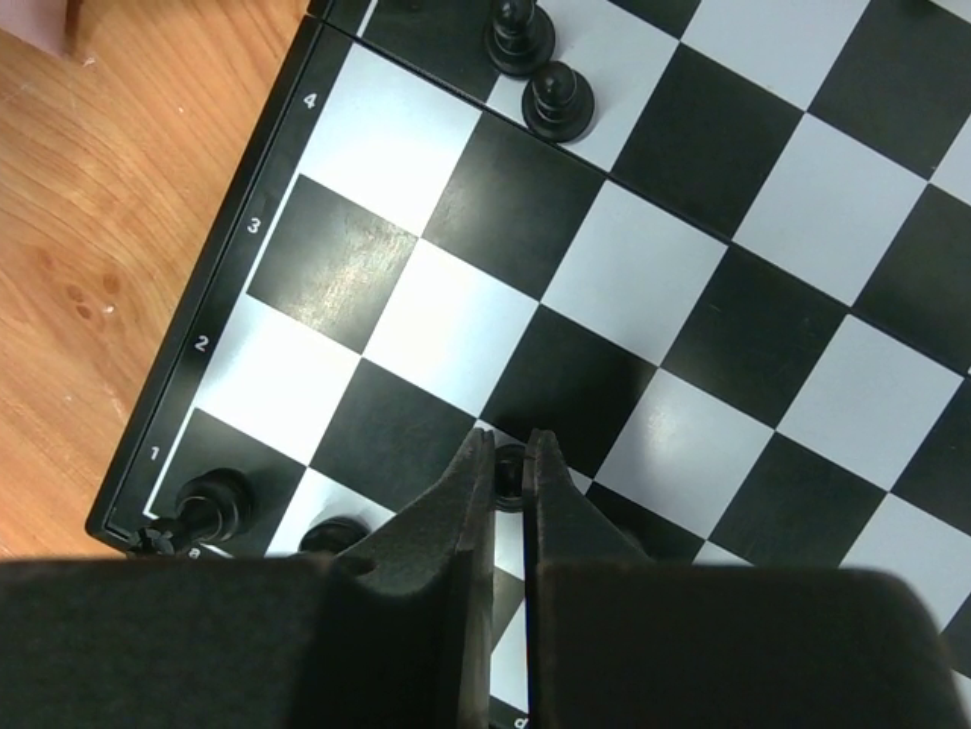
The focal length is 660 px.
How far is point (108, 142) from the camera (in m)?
0.168
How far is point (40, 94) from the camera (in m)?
0.167
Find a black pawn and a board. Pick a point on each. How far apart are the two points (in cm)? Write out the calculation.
Black pawn: at (559, 105), depth ≈ 13.5 cm
Board: at (823, 296), depth ≈ 14.9 cm
Offset across the image ≈ 7.2 cm
Depth offset = 14.9 - 13.5 = 1.4 cm
Total distance = √(offset across the image² + depth offset²) = √(7.2² + 1.4²) = 7.3 cm
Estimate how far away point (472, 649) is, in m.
0.072
